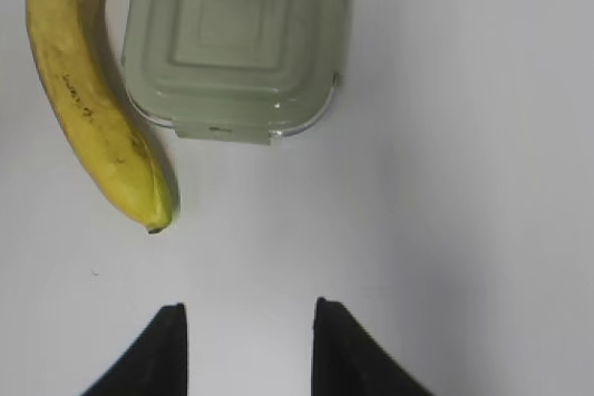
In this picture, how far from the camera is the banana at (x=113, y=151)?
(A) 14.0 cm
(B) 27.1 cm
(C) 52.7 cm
(B)
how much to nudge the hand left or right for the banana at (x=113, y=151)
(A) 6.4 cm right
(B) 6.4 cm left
(B)
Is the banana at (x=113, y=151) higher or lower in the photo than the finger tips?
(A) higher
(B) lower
(A)
